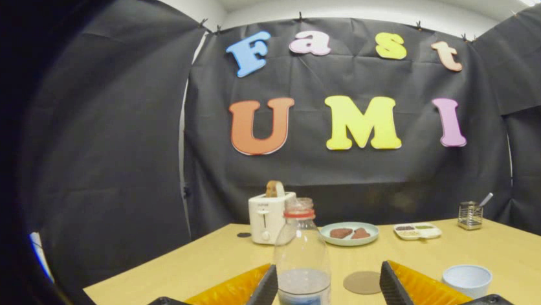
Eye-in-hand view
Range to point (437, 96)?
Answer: About 81.7 centimeters
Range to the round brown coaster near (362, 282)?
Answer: About 30.5 centimeters
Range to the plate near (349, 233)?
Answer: About 62.2 centimeters
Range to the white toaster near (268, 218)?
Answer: About 61.3 centimeters
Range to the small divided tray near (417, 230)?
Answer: About 52.1 centimeters
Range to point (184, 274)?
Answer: About 39.8 centimeters
